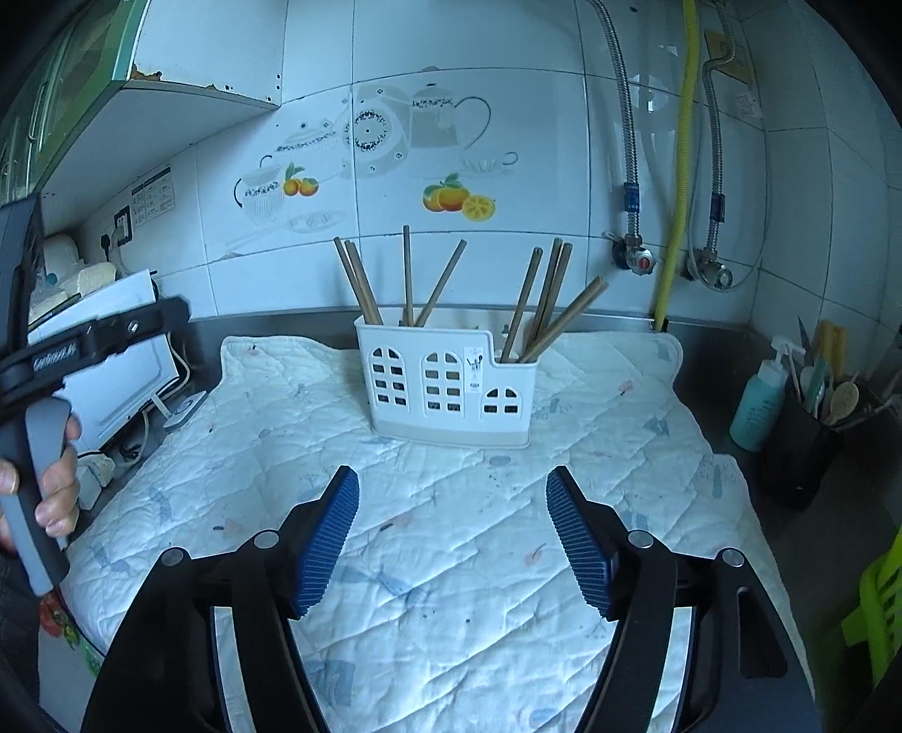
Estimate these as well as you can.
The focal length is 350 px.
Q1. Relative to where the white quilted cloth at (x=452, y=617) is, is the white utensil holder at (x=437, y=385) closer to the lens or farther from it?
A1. Farther

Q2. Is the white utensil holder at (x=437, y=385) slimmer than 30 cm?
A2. Yes

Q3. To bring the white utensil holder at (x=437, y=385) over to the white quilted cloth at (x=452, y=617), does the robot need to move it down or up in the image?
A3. Down

